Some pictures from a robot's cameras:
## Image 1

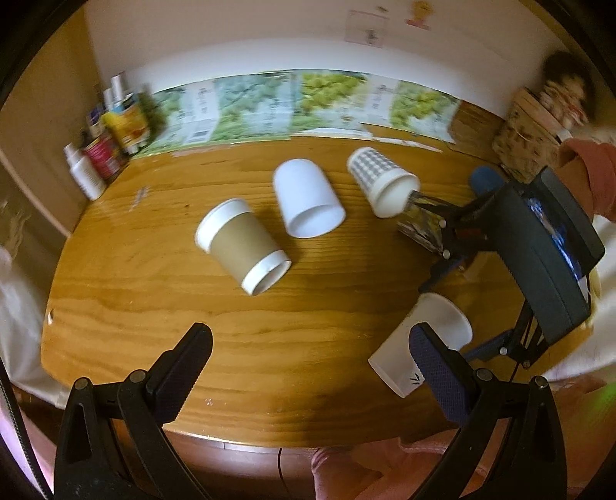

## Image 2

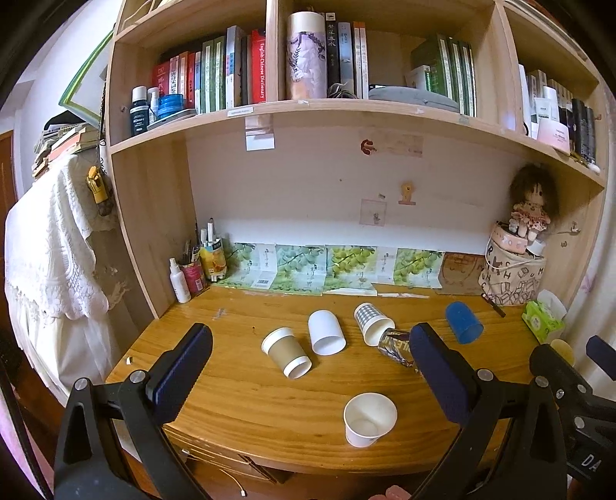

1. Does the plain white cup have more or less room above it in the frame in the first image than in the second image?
less
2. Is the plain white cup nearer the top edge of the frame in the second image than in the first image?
no
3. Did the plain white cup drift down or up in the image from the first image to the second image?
down
